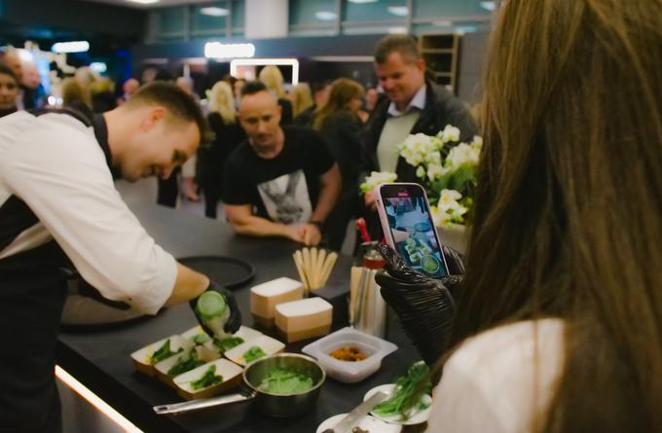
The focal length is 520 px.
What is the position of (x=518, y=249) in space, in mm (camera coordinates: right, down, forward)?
(220, 39, 605)

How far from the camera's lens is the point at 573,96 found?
0.55 m

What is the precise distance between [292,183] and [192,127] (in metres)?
1.12

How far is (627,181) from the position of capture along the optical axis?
0.50 metres

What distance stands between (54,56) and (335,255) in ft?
43.8

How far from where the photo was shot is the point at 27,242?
1.22 metres

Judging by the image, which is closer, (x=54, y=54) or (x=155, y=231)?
(x=155, y=231)

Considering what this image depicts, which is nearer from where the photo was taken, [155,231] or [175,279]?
[175,279]

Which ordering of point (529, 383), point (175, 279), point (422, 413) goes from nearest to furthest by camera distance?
point (529, 383), point (422, 413), point (175, 279)

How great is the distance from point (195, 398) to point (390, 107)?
237cm

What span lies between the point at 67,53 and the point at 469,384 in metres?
16.6

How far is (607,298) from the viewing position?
0.47 meters

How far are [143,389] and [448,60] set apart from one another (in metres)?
7.13

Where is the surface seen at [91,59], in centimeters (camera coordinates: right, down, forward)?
(-670, -439, 1444)

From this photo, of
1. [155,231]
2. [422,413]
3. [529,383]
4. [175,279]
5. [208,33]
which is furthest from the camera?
[208,33]

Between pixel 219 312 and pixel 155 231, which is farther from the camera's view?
pixel 155 231

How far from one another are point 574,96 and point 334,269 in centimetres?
156

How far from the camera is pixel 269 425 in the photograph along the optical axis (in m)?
1.09

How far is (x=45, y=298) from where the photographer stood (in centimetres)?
127

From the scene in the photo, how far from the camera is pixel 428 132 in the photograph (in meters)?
2.90

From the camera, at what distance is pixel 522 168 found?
586mm

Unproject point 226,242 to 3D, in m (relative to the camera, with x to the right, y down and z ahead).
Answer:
(-0.49, 0.12, 2.40)

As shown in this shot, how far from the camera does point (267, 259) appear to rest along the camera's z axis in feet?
7.11
